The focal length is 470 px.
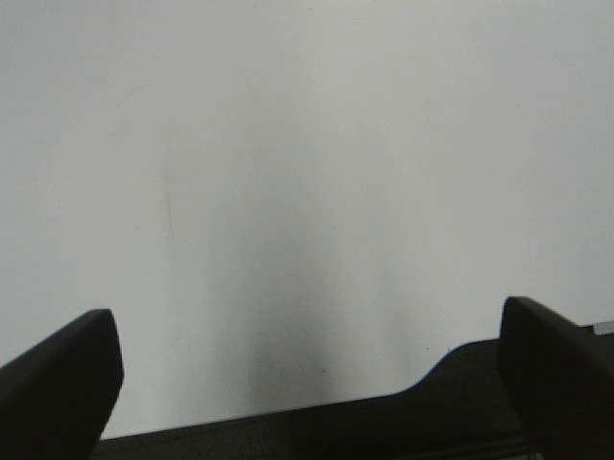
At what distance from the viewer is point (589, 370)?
87mm

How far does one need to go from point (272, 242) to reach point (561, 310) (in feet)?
0.691

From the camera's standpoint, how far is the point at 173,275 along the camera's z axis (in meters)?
0.318

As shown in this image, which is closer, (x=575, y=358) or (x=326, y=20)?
(x=575, y=358)

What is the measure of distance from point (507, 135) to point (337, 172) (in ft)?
0.465

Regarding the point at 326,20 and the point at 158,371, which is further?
the point at 326,20

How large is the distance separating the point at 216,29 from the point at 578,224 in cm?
31.7

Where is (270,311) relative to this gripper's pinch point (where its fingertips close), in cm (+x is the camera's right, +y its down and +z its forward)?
(-2.3, 3.7, 19.7)

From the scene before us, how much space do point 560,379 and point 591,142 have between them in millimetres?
351

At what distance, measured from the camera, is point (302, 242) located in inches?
13.16

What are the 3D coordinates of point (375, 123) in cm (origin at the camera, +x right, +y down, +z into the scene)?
(5.5, -6.7, 36.9)

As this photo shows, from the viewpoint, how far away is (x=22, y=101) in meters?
0.342

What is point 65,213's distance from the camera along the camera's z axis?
323 millimetres

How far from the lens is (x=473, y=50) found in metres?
0.398

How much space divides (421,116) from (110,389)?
1.040ft

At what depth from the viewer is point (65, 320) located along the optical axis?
30.3cm

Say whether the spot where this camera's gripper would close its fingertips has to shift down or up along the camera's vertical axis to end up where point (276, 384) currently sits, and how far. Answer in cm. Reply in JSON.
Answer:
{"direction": "down", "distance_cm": 8.1}

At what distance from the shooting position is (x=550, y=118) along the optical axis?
0.387 m

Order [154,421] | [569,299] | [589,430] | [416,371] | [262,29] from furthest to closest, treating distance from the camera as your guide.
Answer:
[262,29] > [569,299] > [416,371] > [154,421] > [589,430]

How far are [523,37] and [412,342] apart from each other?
27.6 cm

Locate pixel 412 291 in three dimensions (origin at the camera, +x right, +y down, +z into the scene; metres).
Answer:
(0.075, 0.058, 0.332)

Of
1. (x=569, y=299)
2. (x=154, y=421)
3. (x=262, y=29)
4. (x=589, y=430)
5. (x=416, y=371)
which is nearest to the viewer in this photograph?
(x=589, y=430)

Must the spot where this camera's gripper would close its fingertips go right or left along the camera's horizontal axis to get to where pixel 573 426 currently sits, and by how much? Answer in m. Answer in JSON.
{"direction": "right", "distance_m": 0.052}

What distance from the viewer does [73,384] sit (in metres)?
0.098

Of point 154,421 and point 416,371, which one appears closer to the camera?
point 154,421

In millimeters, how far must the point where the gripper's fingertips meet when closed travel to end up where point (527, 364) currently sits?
52

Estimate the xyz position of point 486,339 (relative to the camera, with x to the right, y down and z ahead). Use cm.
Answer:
(12.6, 9.1, 33.1)
